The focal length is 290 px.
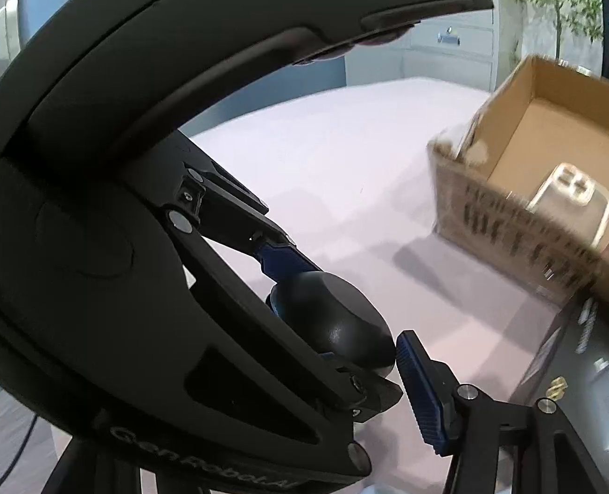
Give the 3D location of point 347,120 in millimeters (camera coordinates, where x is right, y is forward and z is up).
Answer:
(67, 434, 205)

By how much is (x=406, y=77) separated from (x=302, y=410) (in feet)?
4.623

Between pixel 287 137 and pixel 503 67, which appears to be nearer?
pixel 287 137

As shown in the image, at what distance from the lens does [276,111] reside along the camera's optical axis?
0.548m

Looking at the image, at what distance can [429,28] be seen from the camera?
87.7 cm

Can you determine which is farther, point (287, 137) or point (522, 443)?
point (287, 137)

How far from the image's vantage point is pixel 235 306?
6.5 cm

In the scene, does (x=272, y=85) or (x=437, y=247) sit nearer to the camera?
(x=437, y=247)

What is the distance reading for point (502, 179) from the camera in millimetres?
198

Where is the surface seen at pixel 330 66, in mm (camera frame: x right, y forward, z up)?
(125, 1329, 969)

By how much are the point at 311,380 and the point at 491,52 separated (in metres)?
1.268

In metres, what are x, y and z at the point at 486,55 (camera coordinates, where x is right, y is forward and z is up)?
(0.689, 0.777, 0.764)

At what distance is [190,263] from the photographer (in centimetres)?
6.7

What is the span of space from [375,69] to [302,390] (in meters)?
1.505

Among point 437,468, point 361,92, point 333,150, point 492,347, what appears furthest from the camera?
point 361,92

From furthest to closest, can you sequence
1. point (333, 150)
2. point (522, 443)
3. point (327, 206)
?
point (333, 150) > point (327, 206) > point (522, 443)

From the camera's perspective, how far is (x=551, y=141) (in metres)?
0.207

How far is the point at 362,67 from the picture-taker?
126.5 cm

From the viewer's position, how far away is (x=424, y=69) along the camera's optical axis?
1.015 m

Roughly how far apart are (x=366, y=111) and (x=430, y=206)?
322mm

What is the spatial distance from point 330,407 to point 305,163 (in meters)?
0.288

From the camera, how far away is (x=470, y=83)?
0.899 meters

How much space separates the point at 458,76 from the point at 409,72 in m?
0.243
